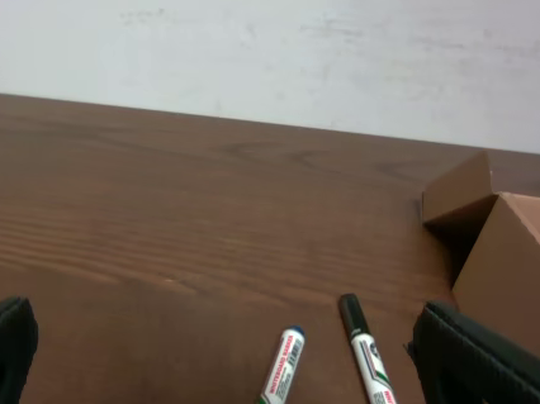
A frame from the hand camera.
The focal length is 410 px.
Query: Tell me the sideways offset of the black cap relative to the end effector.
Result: 9.6 centimetres right
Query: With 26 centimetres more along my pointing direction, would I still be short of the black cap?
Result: no
